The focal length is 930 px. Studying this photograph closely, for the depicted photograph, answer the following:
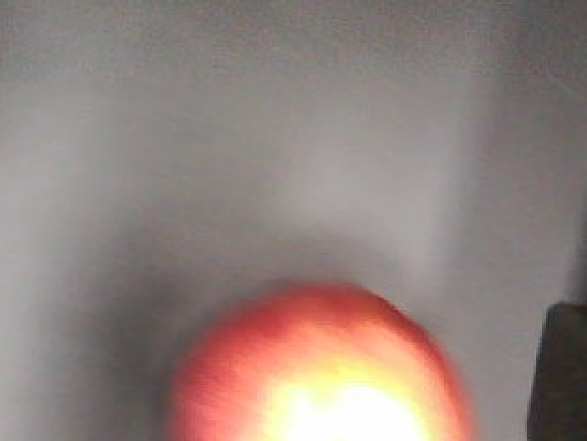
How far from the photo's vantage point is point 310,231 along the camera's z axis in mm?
307

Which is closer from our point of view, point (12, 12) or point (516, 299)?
point (12, 12)

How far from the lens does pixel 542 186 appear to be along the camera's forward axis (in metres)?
0.315

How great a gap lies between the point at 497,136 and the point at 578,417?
0.211 metres

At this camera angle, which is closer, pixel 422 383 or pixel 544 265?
pixel 422 383

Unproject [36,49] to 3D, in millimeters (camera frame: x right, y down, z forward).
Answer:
(-82, -55, 291)

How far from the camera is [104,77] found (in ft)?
0.967

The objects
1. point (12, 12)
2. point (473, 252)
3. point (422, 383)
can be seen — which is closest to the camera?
point (422, 383)

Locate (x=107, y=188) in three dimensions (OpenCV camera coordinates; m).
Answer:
(-0.060, -0.010, 0.297)

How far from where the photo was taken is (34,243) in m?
0.296

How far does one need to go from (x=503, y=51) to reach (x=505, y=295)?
0.080 metres

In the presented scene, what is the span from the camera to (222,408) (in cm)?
24.8

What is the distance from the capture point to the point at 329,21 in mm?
302

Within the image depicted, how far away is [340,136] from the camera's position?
0.306m

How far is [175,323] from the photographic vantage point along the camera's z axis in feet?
0.995

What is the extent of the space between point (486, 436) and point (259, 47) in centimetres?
14.7

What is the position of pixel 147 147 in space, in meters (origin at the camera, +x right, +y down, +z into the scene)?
(-0.047, -0.024, 0.298)

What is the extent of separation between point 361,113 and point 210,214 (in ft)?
0.195

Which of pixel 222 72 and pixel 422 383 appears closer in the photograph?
pixel 422 383

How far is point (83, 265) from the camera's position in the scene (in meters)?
0.298

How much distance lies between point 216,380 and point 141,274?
2.42 inches

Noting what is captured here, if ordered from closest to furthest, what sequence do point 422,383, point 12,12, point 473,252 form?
point 422,383 < point 12,12 < point 473,252

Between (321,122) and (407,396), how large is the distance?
0.098 metres
